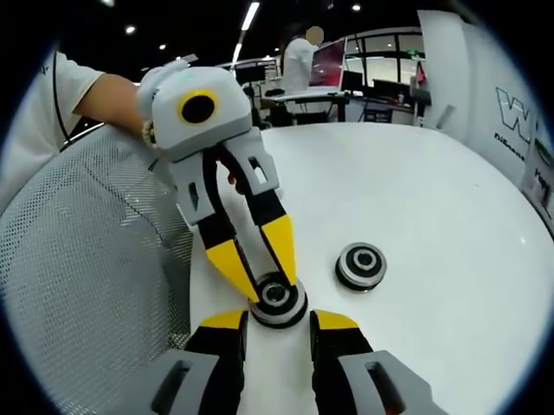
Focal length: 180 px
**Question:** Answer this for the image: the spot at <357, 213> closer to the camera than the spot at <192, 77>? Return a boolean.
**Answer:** false

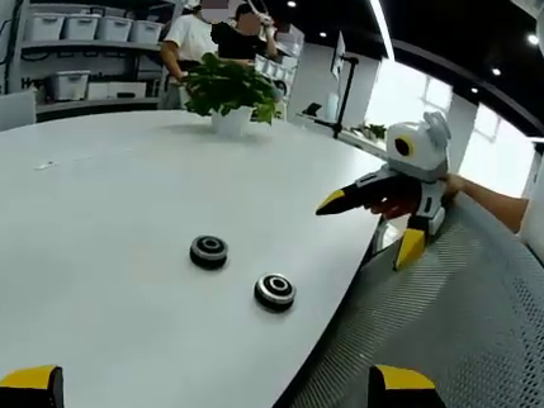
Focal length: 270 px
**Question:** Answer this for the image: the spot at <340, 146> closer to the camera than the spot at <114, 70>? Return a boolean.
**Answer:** true

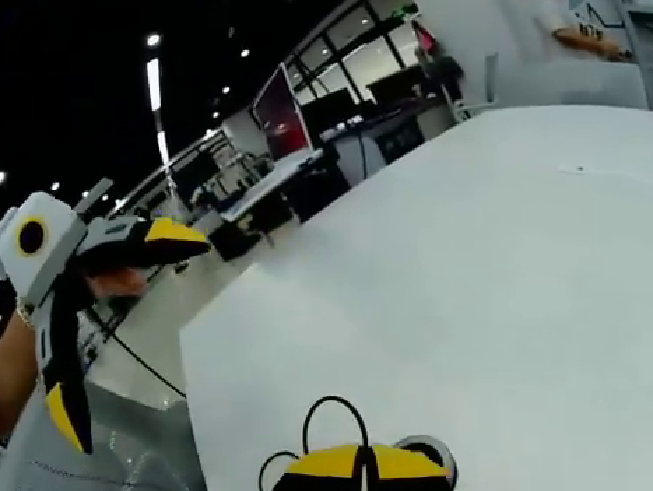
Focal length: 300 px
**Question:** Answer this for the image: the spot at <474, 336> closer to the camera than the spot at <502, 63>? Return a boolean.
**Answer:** true

